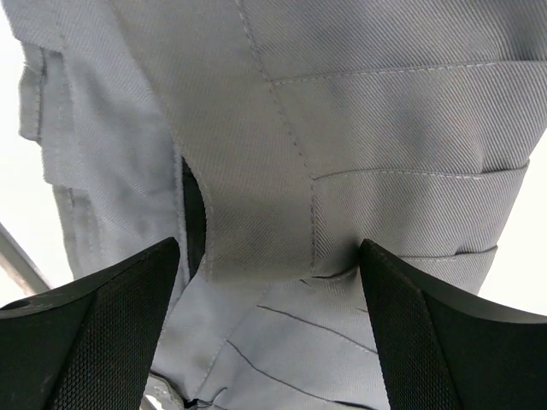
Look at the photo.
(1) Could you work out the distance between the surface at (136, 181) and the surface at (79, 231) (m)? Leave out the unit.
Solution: 0.05
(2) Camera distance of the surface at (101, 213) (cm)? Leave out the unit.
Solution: 15
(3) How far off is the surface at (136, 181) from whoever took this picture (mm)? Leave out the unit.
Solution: 139
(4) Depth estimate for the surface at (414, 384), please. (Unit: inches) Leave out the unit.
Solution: 3
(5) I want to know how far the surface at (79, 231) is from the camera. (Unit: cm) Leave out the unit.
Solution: 17
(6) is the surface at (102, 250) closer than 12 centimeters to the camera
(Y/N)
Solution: N.
